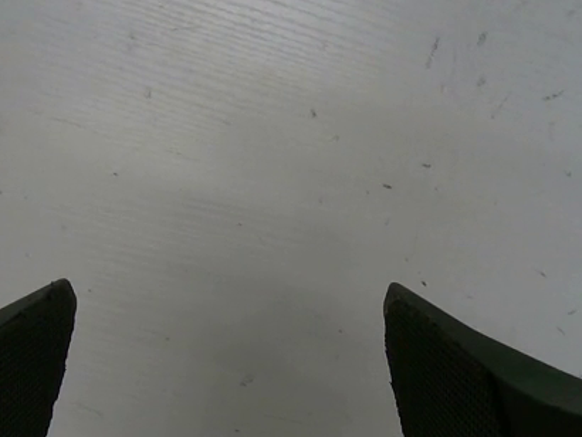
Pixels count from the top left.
1. depth from camera for the spot at 382,87
(in cm)
~28 cm
2. depth from camera for the spot at 388,250
(in cm)
~29 cm
3. depth from camera for the spot at 567,156
(in cm)
~29 cm
4. depth from camera for the spot at 420,36
(in cm)
~28 cm
